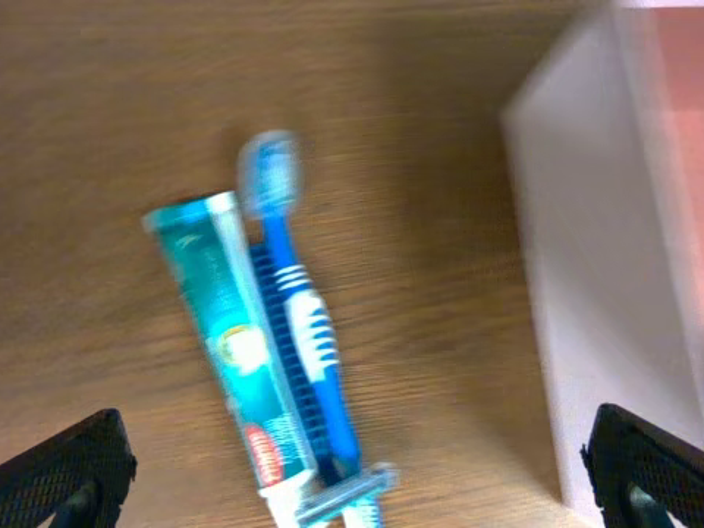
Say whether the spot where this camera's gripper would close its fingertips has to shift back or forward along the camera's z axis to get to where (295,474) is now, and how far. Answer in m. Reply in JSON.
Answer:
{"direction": "forward", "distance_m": 0.085}

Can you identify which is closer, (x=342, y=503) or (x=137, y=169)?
(x=342, y=503)

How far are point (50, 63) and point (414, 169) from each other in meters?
0.179

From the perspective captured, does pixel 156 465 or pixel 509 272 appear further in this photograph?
pixel 509 272

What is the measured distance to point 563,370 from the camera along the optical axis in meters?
0.203

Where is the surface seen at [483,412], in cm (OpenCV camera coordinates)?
(5.9, 6.6, 21.1)

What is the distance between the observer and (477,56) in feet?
0.805

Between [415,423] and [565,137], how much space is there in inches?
5.32

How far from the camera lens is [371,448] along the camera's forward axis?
204 millimetres

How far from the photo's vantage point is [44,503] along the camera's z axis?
2.83 inches

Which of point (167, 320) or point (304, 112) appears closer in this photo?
point (167, 320)

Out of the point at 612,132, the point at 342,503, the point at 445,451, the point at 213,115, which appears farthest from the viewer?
the point at 213,115

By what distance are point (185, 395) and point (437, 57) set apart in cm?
20.2

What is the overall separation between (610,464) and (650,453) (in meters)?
0.014

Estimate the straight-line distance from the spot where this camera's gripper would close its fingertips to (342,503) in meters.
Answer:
0.106

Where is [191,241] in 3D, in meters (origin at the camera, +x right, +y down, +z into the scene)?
(-0.068, -0.010, 0.204)

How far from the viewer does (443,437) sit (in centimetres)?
20.7

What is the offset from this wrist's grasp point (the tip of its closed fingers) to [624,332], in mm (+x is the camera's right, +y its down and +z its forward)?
(91, -11, 64)

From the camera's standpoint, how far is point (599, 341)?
0.174 meters

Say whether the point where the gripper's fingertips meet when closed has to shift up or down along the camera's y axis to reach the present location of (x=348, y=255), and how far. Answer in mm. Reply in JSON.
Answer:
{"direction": "up", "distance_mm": 38}

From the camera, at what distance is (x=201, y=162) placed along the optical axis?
0.222 meters

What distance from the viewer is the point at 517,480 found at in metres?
0.206

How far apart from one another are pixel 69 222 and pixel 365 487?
0.170 meters

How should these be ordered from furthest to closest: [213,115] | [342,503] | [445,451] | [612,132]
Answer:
[213,115] > [445,451] > [342,503] > [612,132]

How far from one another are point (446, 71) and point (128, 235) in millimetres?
173

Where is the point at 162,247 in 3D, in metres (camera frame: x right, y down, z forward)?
(-0.084, -0.007, 0.213)

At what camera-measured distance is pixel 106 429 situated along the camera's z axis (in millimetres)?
88
